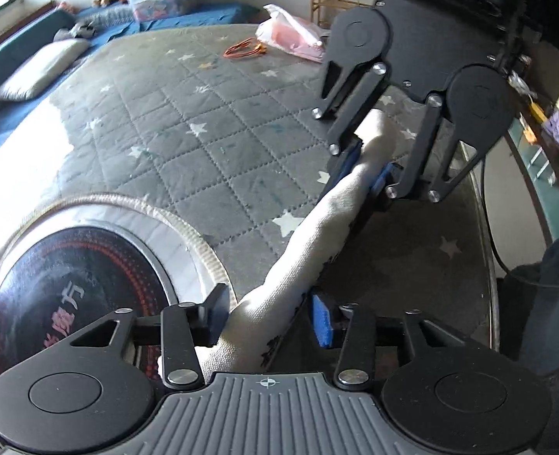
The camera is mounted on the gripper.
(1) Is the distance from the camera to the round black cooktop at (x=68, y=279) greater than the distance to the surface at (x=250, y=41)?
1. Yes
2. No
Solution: 2. No
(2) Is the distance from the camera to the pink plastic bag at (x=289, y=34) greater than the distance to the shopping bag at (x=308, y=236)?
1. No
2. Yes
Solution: 2. Yes
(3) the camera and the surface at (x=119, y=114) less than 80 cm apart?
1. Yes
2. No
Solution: 1. Yes
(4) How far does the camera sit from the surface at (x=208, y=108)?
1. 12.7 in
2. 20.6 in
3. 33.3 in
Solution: 1. 12.7 in
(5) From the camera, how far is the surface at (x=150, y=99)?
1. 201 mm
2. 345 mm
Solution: 2. 345 mm
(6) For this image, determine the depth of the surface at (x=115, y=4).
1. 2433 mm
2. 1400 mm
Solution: 2. 1400 mm
